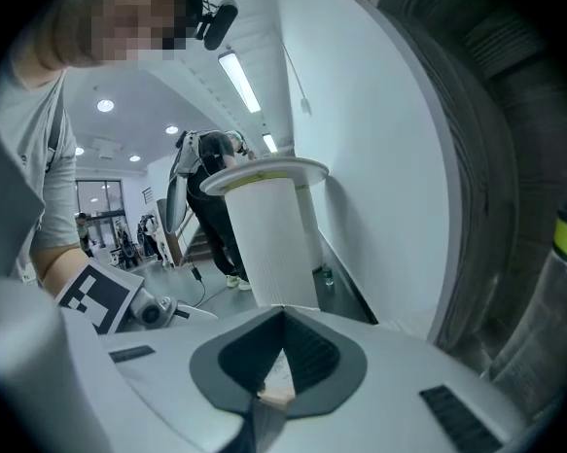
Prompt: How far from the camera would you say pixel (x=384, y=193) is? Answer in cm. Reply in plain English.
Response: Maybe 35.7 cm.

Prompt: How far from the camera would you say pixel (x=249, y=192) is? Answer in cm. Reply in plain English.
Response: Maybe 46.7 cm.

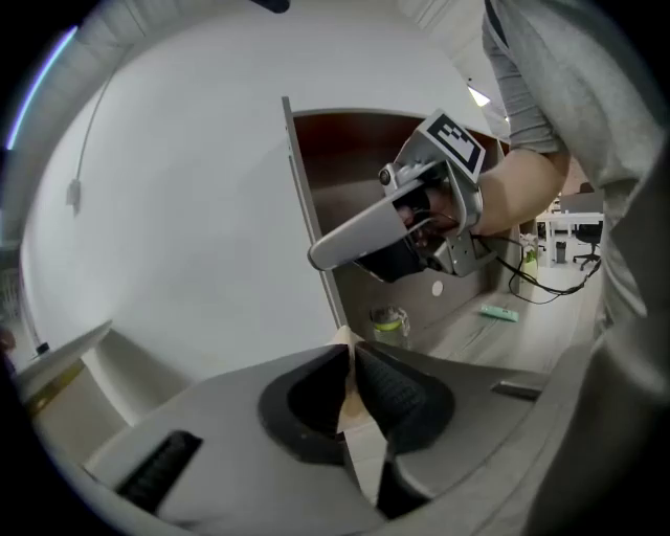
Prompt: How far from the camera would you say pixel (x=418, y=273) is? Answer in cm. Reply in plain English.
Response: Maybe 39.5 cm.

Prompt: How far from the camera would you say pixel (x=364, y=343) is? Answer in cm. Reply in plain English.
Response: Maybe 10.5 cm.

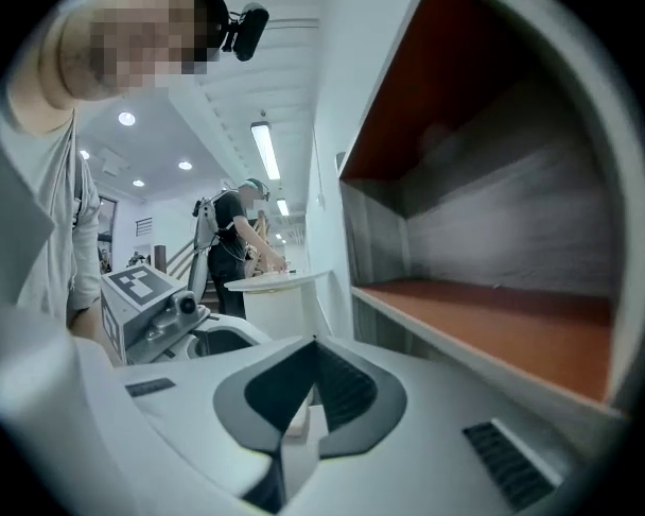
Prompt: How far from the camera would you say pixel (x=358, y=274) is? Answer in cm. Reply in plain English.
Response: Maybe 28.6 cm.

Prompt: How far from the camera would you say pixel (x=403, y=258) is? Answer in cm. Reply in plain English.
Response: Maybe 29.5 cm.

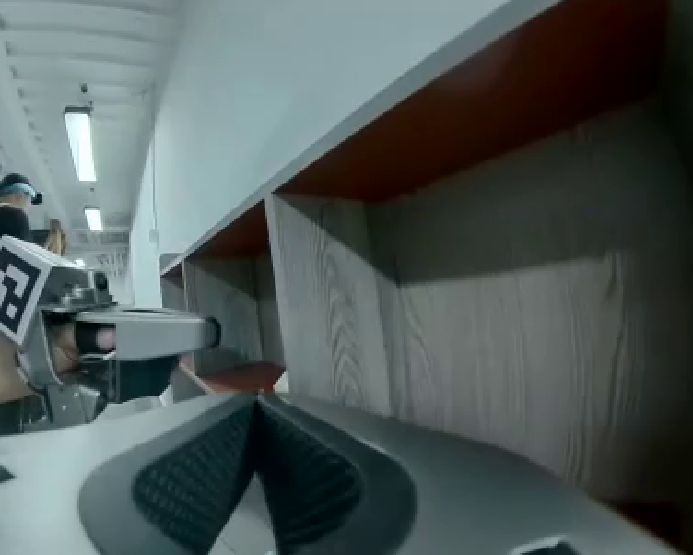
Prompt: How far from the camera would you say pixel (x=48, y=321) is? Answer in cm. Reply in plain English.
Response: Maybe 11.7 cm.

Prompt: How far from the camera would you say pixel (x=290, y=11) is? Answer in cm. Reply in plain English.
Response: Maybe 34.5 cm.

